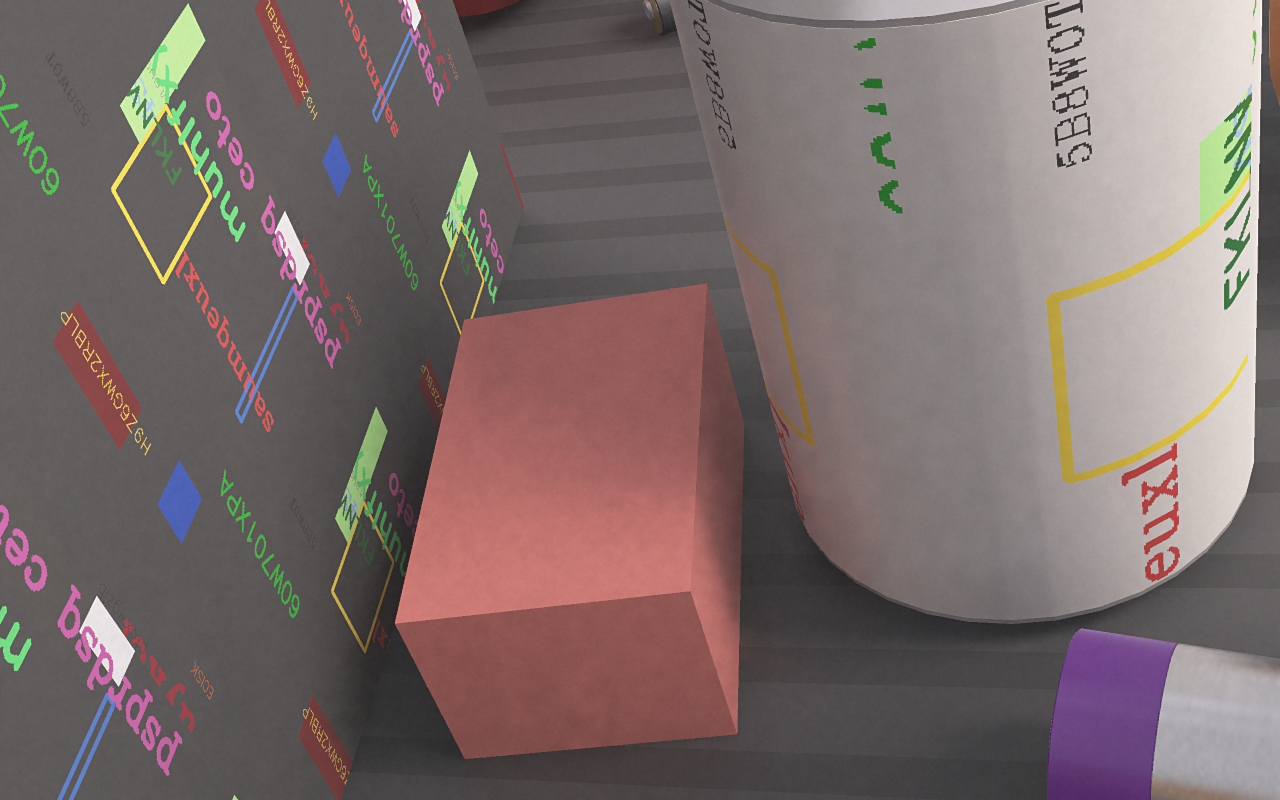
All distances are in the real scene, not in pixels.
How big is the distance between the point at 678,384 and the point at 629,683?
0.048m

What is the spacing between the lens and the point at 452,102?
0.321 m

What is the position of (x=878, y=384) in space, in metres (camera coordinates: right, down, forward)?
(0.032, -0.002, 0.213)

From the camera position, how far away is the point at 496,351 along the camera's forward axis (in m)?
0.269

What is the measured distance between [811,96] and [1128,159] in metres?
0.038

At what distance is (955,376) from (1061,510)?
0.029 meters

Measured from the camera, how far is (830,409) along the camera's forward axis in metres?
0.224

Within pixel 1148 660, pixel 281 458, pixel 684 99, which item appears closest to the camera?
pixel 1148 660

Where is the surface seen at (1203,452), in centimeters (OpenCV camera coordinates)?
(7.9, 0.7, 22.5)

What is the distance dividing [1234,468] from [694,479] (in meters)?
0.079

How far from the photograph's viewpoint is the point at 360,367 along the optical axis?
0.267 metres

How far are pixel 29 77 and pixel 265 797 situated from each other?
10.2 centimetres

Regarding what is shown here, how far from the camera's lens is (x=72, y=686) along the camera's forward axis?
18.4 centimetres

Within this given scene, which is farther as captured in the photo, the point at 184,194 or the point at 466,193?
the point at 466,193

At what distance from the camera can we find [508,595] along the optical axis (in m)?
0.226

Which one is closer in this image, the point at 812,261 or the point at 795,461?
the point at 812,261

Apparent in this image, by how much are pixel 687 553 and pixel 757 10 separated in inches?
3.08

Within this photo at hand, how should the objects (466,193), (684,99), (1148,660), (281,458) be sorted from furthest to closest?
1. (684,99)
2. (466,193)
3. (281,458)
4. (1148,660)

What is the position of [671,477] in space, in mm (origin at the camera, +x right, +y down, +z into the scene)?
(5, 11, 236)

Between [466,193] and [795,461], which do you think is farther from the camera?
[466,193]

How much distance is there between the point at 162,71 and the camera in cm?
21.5

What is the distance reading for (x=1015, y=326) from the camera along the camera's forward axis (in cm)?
20.0

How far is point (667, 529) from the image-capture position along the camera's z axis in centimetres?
22.8
